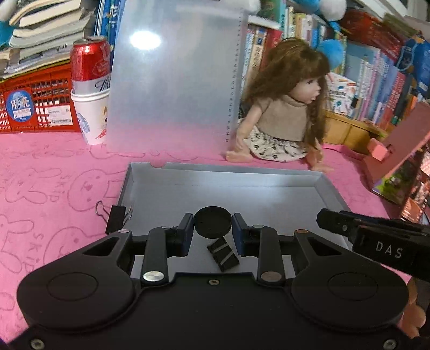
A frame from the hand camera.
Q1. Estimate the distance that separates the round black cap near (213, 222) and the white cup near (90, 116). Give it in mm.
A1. 258 millimetres.

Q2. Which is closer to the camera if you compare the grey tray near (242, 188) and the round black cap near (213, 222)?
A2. The round black cap.

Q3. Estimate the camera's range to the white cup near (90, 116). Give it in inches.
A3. 10.6 inches.

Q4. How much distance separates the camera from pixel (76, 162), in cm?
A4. 26.3 centimetres.

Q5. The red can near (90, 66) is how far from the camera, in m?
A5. 0.218 metres.

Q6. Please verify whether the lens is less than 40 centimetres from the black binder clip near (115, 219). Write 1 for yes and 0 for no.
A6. 1

